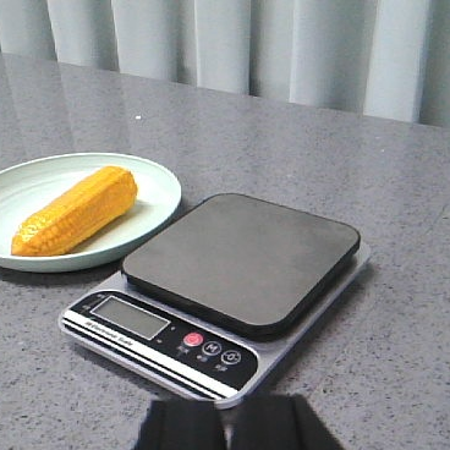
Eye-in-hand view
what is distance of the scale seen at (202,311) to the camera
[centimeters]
~39.4 centimeters
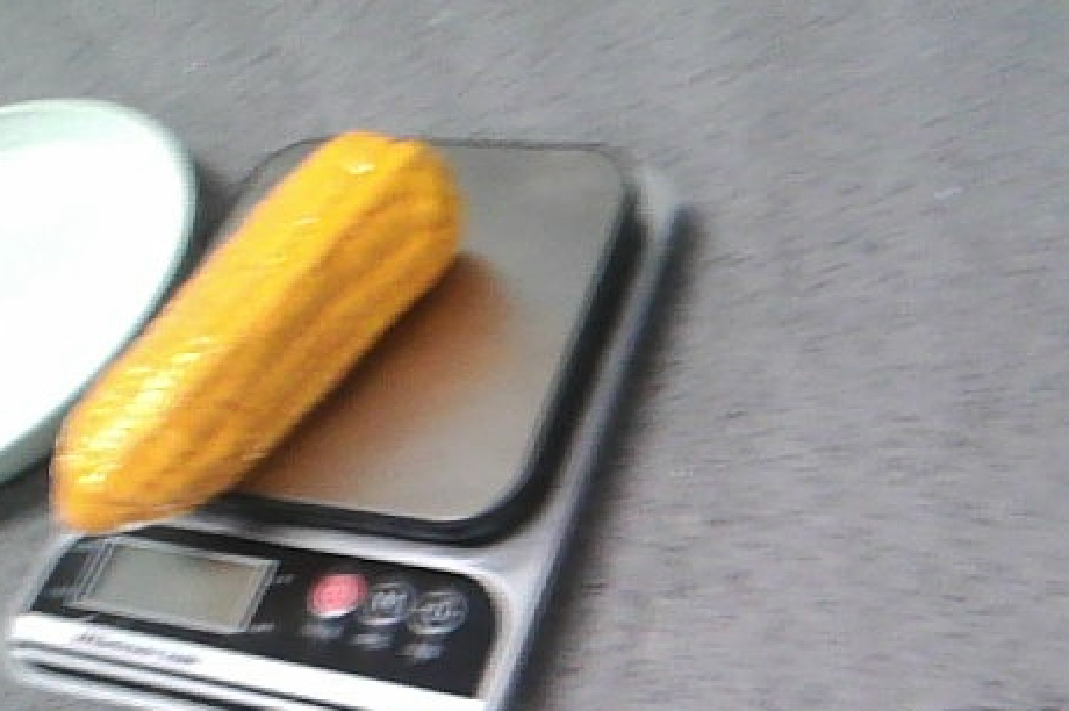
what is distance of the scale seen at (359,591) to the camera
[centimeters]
~30.1 centimeters
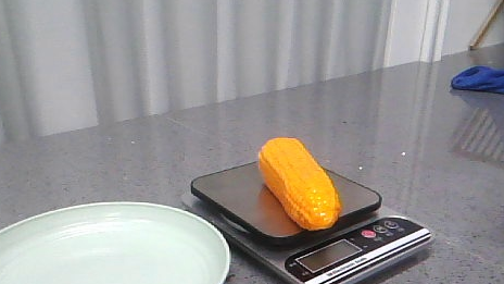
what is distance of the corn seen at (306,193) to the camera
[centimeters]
~42.0 centimeters
